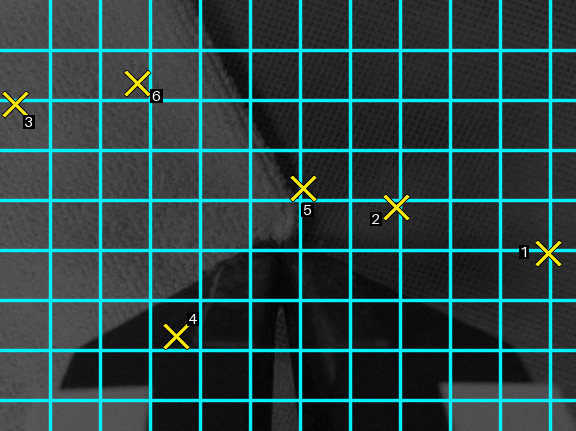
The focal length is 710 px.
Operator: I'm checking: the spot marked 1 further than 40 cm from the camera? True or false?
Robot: False.
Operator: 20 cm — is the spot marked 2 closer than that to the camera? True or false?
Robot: True.
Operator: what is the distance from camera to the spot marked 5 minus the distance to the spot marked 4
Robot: About 6.8 cm.
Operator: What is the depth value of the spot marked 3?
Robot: About 15.5 cm.
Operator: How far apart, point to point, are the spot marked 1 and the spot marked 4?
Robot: About 10.3 cm.
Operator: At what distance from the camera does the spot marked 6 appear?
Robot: About 15.6 cm.
